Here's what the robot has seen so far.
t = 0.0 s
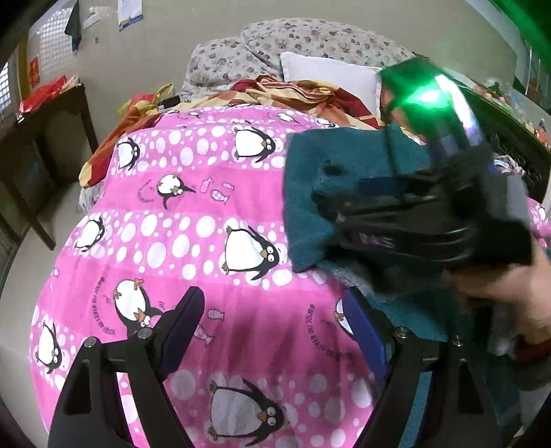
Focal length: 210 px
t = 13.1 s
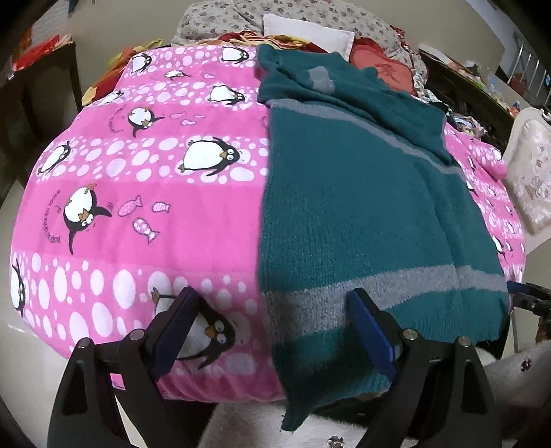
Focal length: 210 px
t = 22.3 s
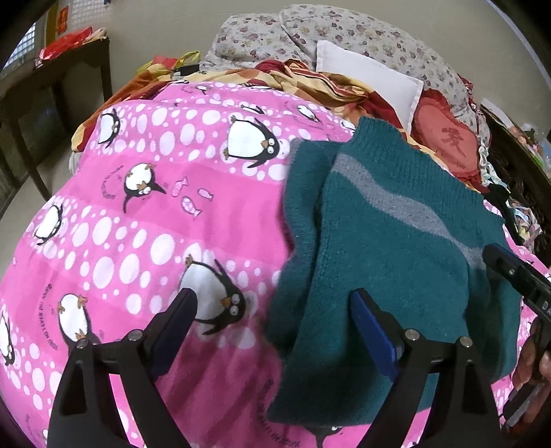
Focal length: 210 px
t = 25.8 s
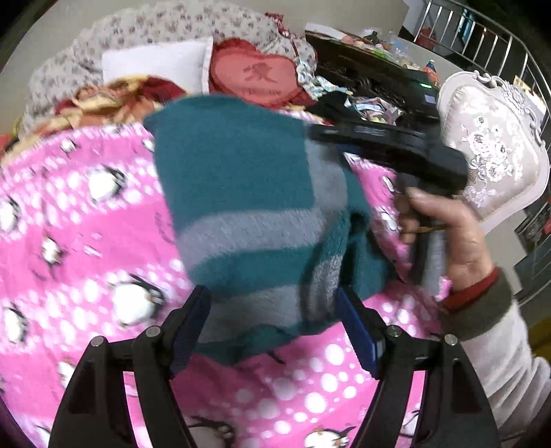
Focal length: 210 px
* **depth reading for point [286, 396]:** 0.146 m
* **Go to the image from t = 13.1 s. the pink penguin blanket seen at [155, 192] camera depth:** 0.139 m
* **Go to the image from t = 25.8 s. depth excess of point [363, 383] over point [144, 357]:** 0.105 m
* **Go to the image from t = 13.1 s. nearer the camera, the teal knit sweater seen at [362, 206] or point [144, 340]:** Point [144, 340]
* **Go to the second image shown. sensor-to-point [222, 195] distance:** 0.149 m
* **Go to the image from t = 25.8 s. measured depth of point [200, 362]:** 0.145 m
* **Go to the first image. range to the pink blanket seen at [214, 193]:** 0.219 m
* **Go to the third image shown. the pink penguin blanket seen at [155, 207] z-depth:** 0.155 m
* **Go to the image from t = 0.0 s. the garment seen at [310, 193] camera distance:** 0.201 m
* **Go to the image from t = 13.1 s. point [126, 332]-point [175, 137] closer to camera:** Point [126, 332]
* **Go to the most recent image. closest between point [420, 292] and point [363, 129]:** Point [363, 129]
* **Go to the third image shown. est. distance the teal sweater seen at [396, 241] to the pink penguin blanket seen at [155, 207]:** 0.192 m
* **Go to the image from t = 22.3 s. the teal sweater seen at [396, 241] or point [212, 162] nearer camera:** The teal sweater seen at [396, 241]
